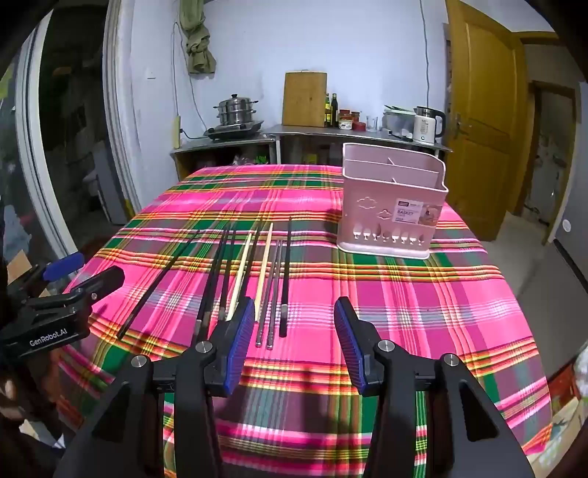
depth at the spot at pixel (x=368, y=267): 29.3 centimeters
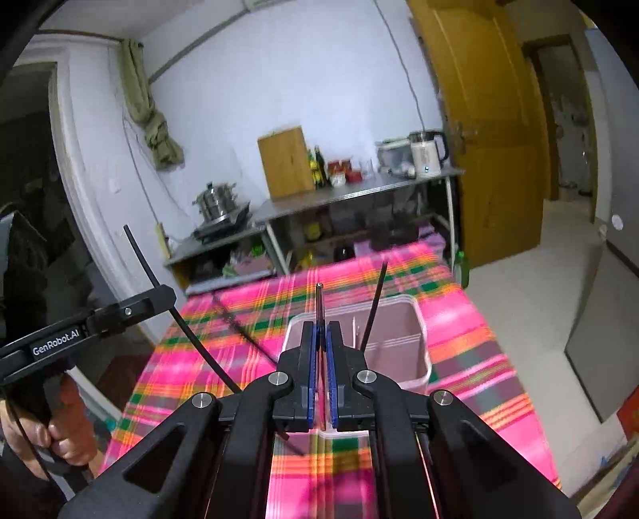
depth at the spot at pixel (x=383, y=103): 131.2 centimeters
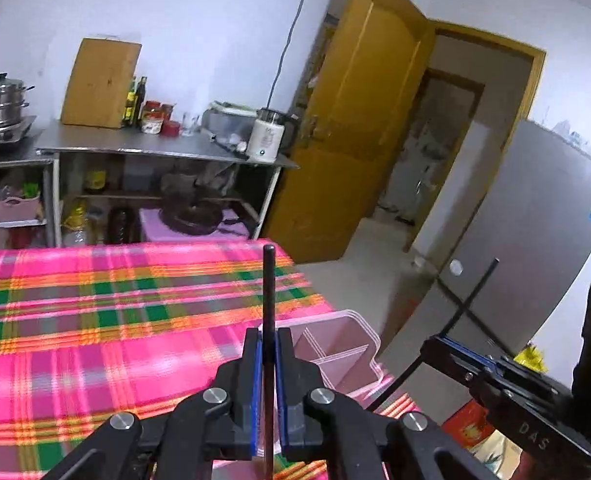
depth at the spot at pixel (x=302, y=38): 152.5 centimeters
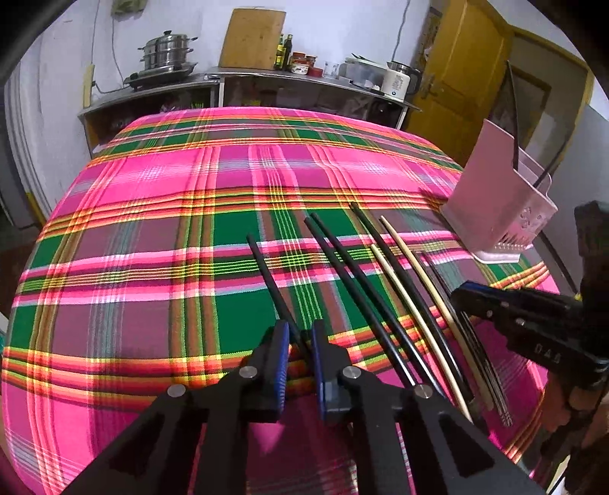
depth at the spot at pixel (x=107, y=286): 11.8 centimeters
